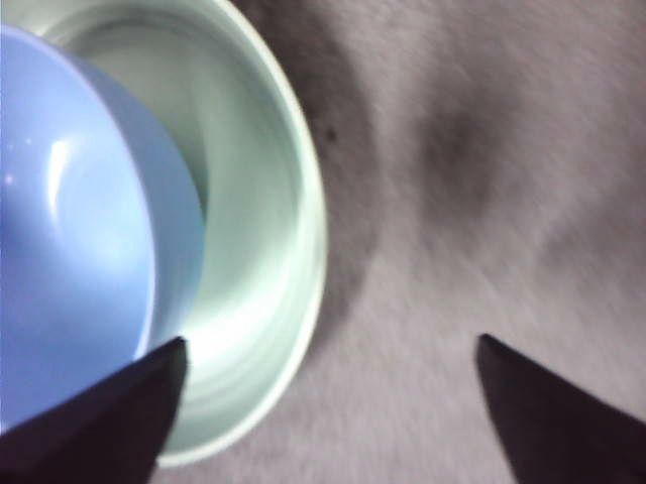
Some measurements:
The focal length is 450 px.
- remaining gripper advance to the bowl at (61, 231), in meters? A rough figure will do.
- roughly 0.09 meters
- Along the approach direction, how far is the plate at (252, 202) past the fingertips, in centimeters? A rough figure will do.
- roughly 7 centimeters
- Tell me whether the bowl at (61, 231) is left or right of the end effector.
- left
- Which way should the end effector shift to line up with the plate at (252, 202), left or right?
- left
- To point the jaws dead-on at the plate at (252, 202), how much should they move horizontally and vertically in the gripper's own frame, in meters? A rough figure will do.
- left by 0.03 meters, up by 0.02 meters
